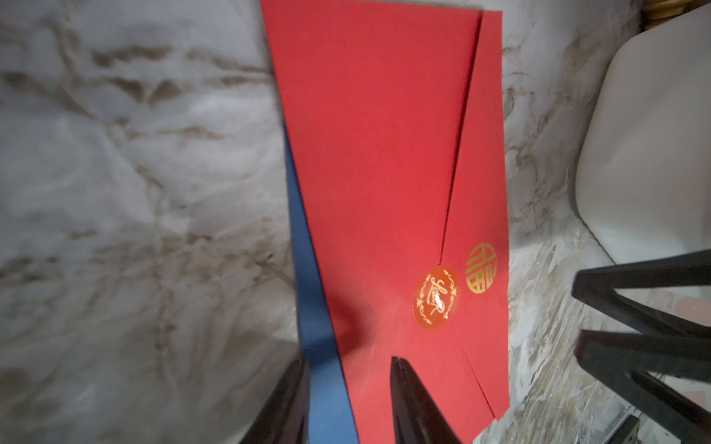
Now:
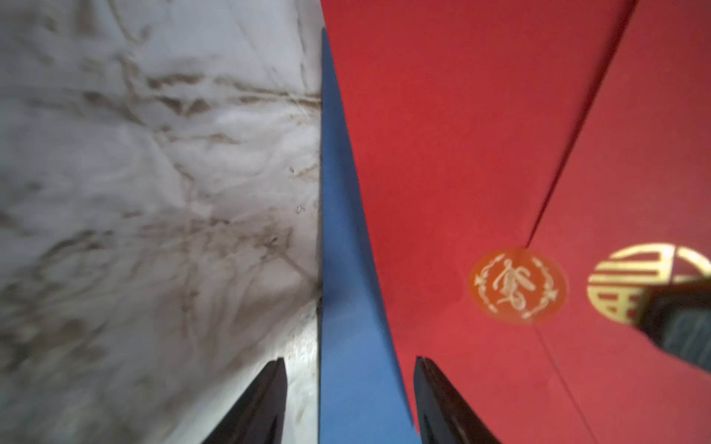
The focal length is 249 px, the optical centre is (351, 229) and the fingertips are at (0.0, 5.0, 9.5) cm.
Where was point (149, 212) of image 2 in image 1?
[105, 231]
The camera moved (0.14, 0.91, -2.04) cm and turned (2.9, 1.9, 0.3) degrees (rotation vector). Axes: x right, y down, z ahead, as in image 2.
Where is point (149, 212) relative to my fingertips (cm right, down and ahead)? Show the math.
Match in image 1: (105, 231)
Lens distortion: small
With the camera's turn undone = (105, 231) rotated by (-2.9, -1.9, -0.3) degrees = (88, 245)
Shift in x = 88 - 149 = -61 px
Pixels from centre = 88 - 351 = -263 px
Depth = (focal length * move right - pixels from centre * move ahead) / shift = (249 * 0.14 - (-263) * (-2.04)) / (-61) = (34.86 - 536.52) / (-61) = -501.66 / (-61) = 8.2 cm
Right of the camera = (x - centre x) * depth / focal length = (149 - 351) * 8.2 / 249 = -6.7 cm
Down from the camera = (y - centre y) * depth / focal length = (212 - 229) * 8.2 / 249 = -0.6 cm
From the fingertips = (right, down, depth) - fingertips = (-6.7, -0.6, 8.2) - (0.0, 5.0, 9.5) = (-6.7, -5.6, -1.3) cm
Is that point where the fingertips would close? no
